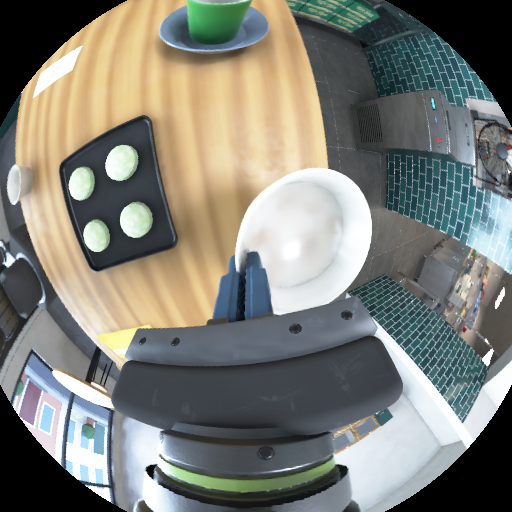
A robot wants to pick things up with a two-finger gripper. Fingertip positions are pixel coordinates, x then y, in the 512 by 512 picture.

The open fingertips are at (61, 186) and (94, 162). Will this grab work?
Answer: No

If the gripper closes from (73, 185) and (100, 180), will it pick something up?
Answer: Yes

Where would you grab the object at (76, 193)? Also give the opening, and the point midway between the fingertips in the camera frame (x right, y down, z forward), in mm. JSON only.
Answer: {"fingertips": [[71, 199], [103, 169]], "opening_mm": 80, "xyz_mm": [-251, -105, 149]}

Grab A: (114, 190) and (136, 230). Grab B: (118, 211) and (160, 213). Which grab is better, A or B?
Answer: B

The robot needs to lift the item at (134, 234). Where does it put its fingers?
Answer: [[128, 197], [150, 238]]

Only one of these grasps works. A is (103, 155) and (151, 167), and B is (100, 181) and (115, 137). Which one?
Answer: A

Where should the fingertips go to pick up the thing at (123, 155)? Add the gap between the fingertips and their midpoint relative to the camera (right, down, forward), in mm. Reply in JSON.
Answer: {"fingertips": [[120, 187], [131, 138]], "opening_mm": 69, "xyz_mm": [-176, -126, 162]}

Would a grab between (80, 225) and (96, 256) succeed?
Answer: No

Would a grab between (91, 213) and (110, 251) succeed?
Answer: Yes

